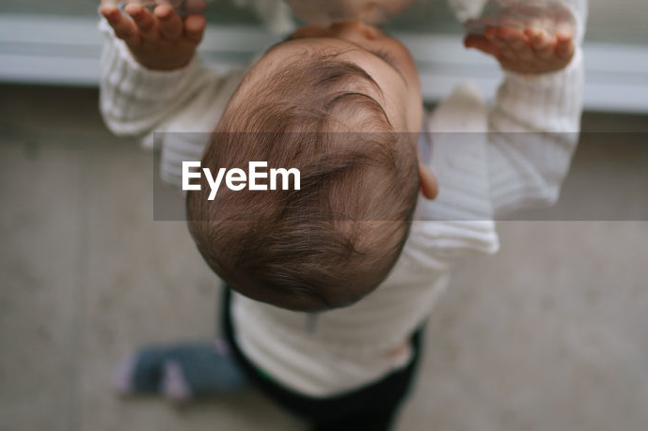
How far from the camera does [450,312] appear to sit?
82 cm

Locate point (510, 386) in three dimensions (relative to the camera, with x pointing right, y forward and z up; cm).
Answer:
(25, 83, -23)

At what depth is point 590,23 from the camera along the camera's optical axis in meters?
0.56

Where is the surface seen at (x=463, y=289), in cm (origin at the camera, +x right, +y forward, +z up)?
(19, 82, -10)

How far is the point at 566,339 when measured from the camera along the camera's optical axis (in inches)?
32.4

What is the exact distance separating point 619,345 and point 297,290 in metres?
0.62

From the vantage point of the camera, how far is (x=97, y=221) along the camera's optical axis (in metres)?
0.82

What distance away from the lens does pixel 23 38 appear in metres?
0.68

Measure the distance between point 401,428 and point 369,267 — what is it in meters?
0.52

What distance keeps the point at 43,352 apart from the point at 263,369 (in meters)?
0.37

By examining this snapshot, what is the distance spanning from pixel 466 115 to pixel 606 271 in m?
0.44

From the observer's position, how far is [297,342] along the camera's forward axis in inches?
23.8

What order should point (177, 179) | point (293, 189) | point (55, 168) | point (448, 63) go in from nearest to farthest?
point (293, 189) < point (177, 179) < point (448, 63) < point (55, 168)

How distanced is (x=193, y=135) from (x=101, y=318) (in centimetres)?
49

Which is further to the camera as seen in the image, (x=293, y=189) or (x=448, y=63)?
(x=448, y=63)

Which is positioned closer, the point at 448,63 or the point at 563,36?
the point at 563,36

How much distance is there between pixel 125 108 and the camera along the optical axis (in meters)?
0.50

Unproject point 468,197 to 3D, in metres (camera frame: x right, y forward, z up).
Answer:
(0.11, 0.47, 0.01)

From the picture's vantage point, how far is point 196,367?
0.81 metres

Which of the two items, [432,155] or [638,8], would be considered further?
[638,8]

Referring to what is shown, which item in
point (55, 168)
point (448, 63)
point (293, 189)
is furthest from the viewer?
point (55, 168)

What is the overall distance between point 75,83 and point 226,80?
0.34m

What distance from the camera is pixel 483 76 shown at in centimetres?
52
